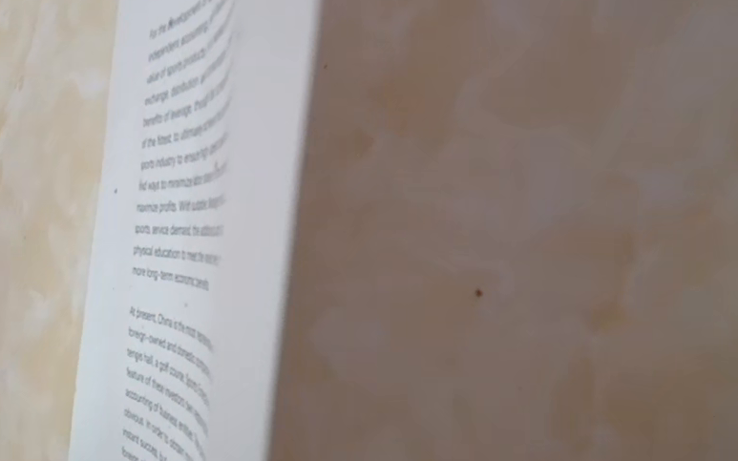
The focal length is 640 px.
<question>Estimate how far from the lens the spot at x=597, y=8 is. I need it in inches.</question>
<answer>5.8 in</answer>
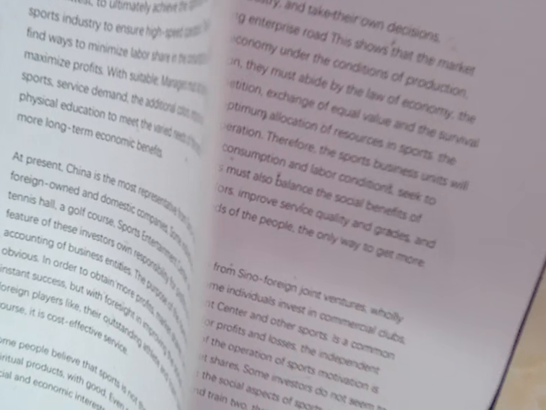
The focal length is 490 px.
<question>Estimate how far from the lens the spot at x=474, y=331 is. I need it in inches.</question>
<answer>7.2 in</answer>
